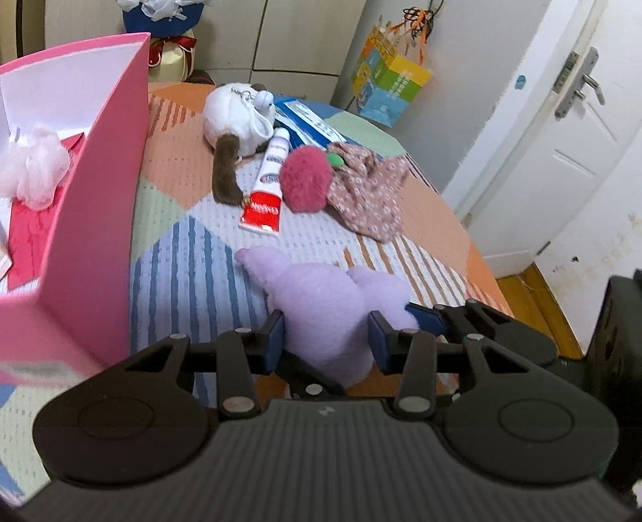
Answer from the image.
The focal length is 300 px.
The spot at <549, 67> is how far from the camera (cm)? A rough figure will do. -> 42
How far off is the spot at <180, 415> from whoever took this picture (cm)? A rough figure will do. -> 5
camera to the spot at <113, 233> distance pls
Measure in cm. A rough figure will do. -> 14
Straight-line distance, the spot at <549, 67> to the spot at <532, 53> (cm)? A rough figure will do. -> 8
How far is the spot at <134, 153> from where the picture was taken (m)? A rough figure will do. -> 0.20
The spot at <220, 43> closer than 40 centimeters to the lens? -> no
